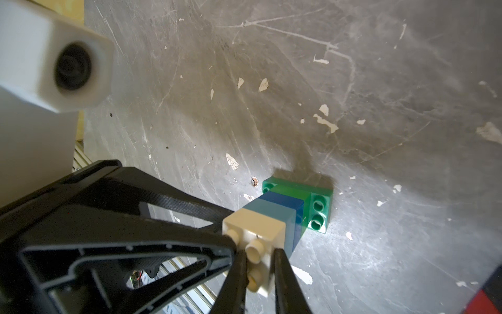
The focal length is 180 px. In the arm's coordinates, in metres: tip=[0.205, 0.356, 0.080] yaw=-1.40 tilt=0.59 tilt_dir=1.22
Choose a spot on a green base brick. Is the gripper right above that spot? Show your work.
Green base brick: at (316, 196)
Spot straight below the gripper: (257, 258)
Error right in the picture ≈ 0.016 m
Error up in the picture ≈ 0.015 m
Picture right, in the arm's axes = (cos(yaw), sin(yaw)) = (cos(-1.40), sin(-1.40)) = (0.170, -0.985)
Picture up, in the arm's axes = (-sin(yaw), cos(yaw)) = (0.985, 0.170)
Move = error right × picture right + error up × picture up = 0.016 × (0.170, -0.985) + 0.015 × (0.985, 0.170) = (0.017, -0.013) m
New position = tip + move = (0.205, 0.356) + (0.017, -0.013) = (0.222, 0.343) m
Distance to move = √(0.017² + (-0.013)²) = 0.021 m
Lined up (within 0.02 m)? 0.021 ≥ 0.02, so no
